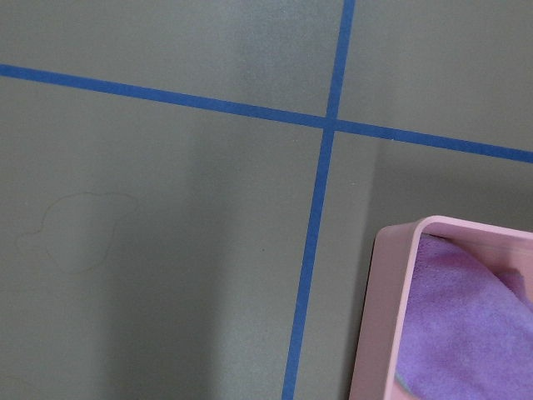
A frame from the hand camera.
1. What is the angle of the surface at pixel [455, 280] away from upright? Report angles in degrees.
About 42°
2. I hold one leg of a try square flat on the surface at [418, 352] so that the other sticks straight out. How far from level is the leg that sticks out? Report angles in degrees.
About 57°
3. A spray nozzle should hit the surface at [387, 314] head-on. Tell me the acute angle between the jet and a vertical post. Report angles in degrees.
About 85°
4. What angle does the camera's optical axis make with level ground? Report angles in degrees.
About 88°
